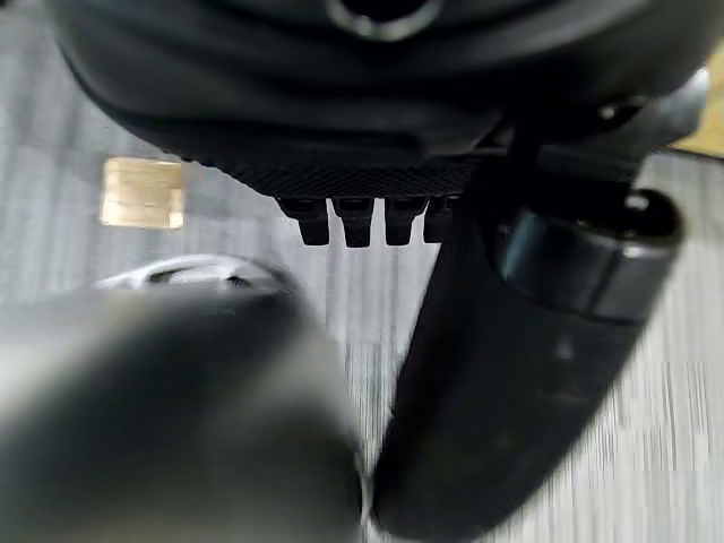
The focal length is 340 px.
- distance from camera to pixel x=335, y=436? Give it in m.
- 0.109m
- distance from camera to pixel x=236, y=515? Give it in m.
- 0.077m
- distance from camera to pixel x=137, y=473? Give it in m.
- 0.073m
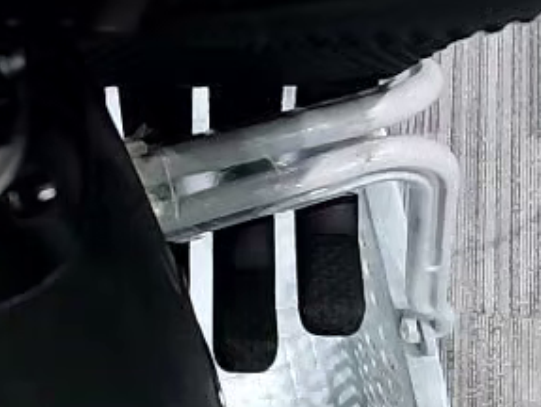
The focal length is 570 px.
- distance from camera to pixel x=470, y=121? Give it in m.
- 0.685m
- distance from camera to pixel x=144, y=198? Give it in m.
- 0.064m
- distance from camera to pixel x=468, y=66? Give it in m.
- 0.703m
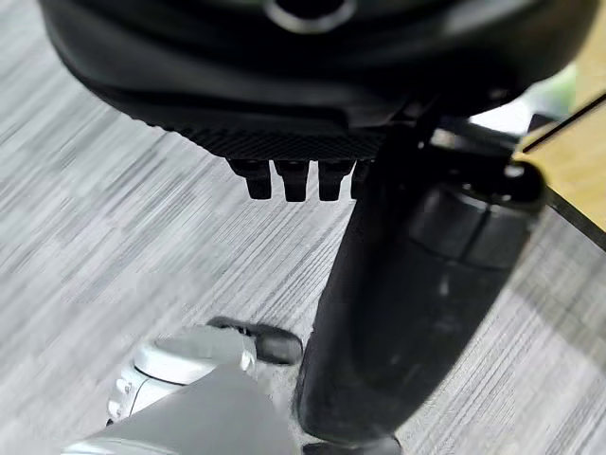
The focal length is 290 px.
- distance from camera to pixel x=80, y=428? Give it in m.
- 0.521m
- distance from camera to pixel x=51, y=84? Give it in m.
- 0.654m
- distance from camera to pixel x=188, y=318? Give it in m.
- 0.569m
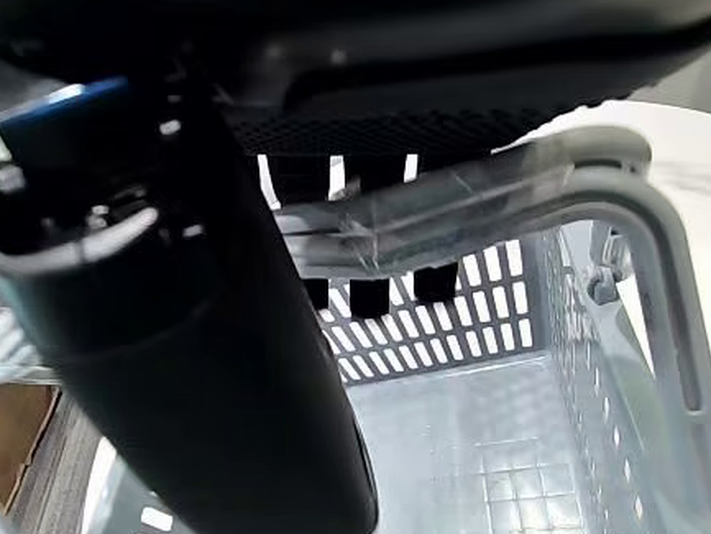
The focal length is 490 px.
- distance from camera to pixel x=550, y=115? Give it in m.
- 0.069m
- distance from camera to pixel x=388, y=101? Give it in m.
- 0.060m
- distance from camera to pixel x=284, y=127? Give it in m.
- 0.064m
